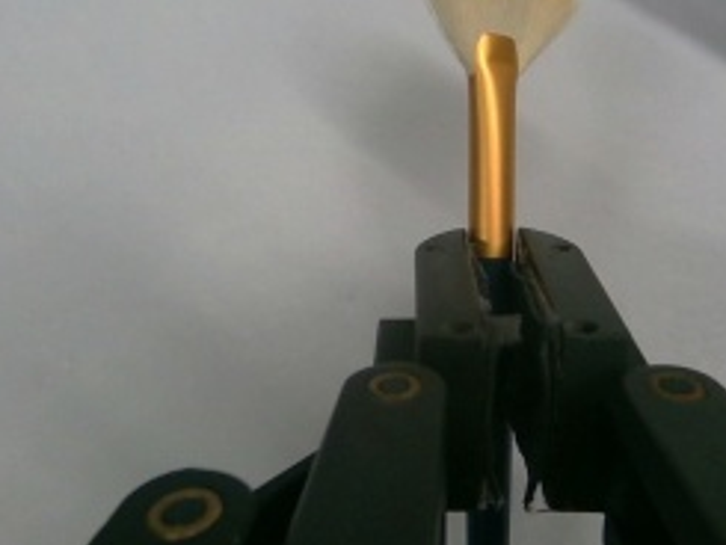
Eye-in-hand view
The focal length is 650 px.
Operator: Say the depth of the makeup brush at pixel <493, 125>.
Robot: It's 0.10 meters away.
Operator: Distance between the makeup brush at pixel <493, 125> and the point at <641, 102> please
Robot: approx 0.07 meters
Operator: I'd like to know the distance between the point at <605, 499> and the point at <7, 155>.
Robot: The distance is about 0.16 meters.
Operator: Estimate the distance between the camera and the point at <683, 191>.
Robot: 0.14 meters from the camera.
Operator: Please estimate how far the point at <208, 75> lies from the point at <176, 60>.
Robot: About 0.01 meters, straight-line.
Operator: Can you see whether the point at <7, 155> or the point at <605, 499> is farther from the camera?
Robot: It would be the point at <7, 155>.
